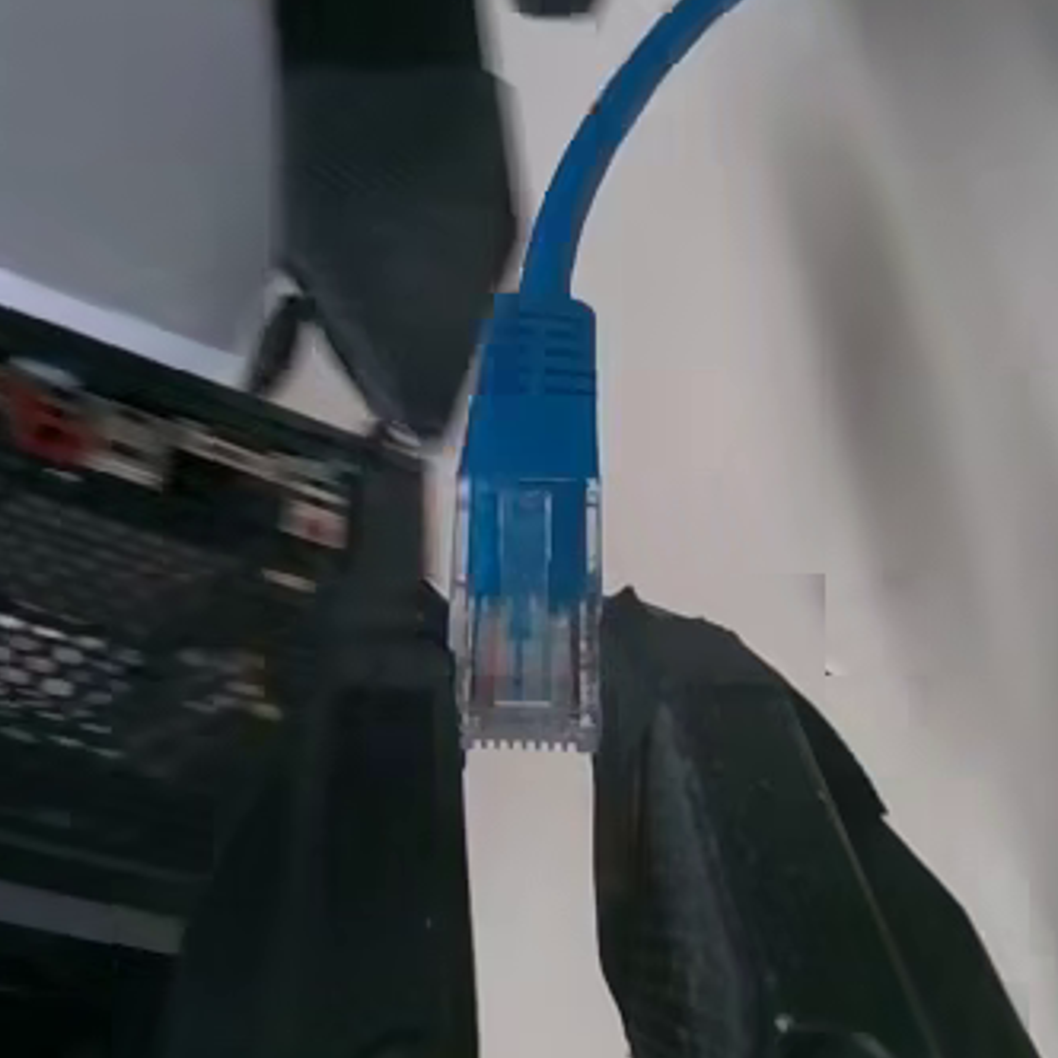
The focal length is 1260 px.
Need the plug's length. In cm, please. Estimated 3.4cm.
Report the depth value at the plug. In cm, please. Maybe 8.8cm.
